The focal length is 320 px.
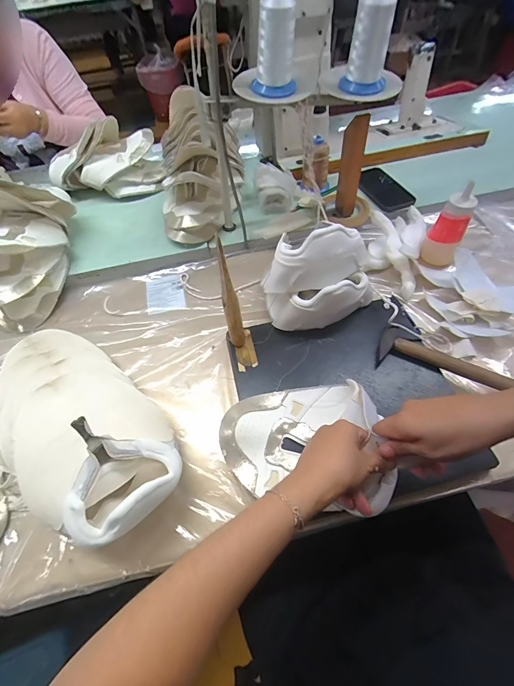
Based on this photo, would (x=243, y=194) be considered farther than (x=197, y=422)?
Yes

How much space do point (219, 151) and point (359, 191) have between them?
35.6cm

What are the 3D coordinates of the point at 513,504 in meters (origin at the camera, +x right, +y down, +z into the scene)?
(0.553, 0.349, 0.695)

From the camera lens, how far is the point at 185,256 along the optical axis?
0.676 m

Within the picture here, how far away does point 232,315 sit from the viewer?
0.473 meters

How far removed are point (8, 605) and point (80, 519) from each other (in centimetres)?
17.4

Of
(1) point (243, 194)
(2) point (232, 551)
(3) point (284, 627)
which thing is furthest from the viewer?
(1) point (243, 194)

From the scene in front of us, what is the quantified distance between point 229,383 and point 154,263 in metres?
0.323

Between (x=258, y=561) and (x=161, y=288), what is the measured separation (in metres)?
0.534

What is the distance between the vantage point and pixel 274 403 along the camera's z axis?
0.473m

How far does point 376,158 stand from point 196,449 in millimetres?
787

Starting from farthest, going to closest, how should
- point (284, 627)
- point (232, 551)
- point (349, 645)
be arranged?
point (284, 627) > point (349, 645) > point (232, 551)

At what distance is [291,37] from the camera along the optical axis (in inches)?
17.46

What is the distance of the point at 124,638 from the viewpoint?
19.5 cm

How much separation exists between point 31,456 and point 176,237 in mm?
457

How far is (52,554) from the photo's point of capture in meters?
0.408

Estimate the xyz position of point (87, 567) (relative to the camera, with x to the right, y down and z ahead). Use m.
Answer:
(-0.208, 0.276, 0.397)

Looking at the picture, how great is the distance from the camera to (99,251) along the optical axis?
73.8 cm

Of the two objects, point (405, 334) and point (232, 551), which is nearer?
point (232, 551)

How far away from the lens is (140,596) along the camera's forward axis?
22.1 centimetres

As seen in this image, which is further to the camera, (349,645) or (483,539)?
(483,539)

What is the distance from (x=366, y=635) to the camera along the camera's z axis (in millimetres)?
354

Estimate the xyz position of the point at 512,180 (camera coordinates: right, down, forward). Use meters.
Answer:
(0.737, -0.469, 0.933)
